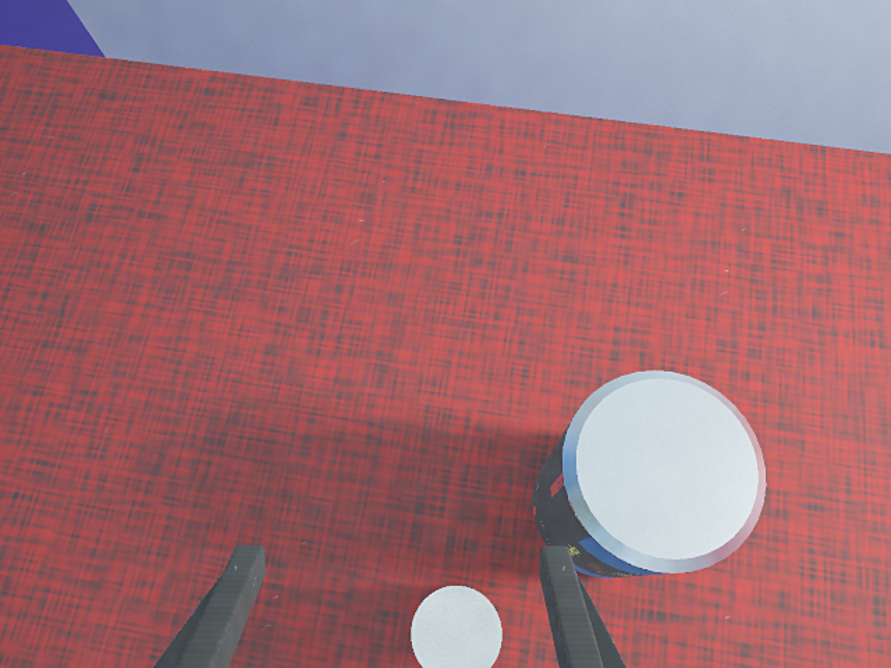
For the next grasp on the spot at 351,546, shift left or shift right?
left
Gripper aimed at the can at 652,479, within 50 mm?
No.
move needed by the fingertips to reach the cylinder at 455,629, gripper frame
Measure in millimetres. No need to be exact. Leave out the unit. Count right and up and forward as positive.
(15, -69, 63)
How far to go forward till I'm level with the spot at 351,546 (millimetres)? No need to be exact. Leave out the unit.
146
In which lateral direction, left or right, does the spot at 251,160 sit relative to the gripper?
left
